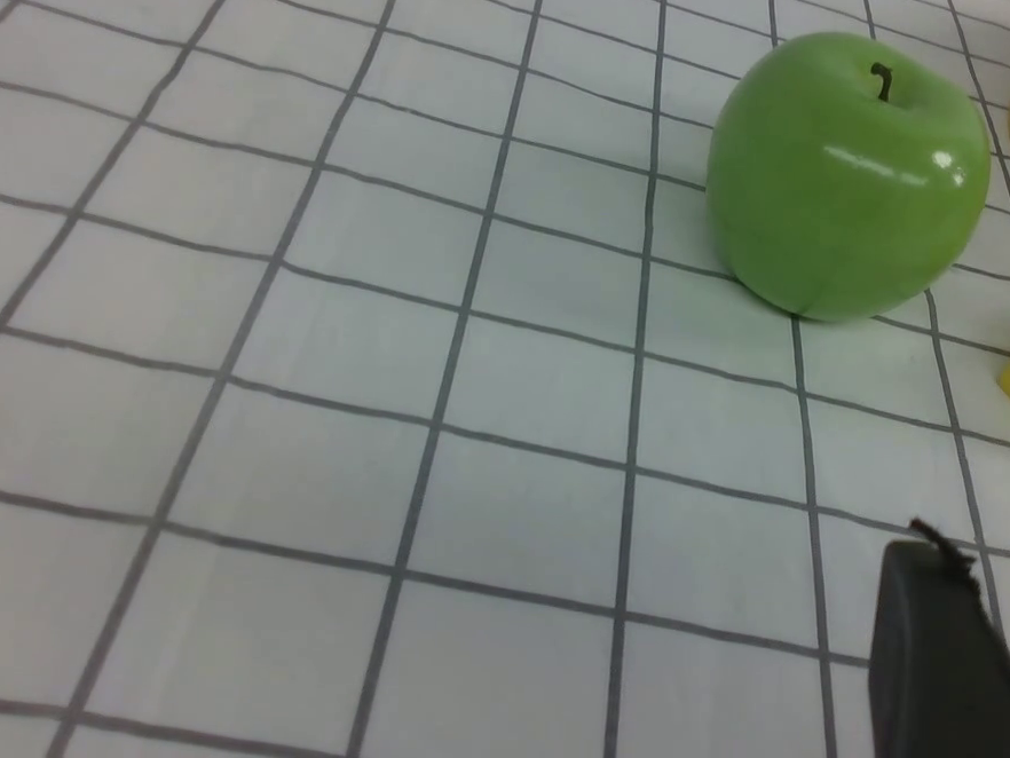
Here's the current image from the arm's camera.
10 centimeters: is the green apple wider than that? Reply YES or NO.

NO

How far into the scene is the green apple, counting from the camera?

The camera is 26.3 centimeters from the green apple.

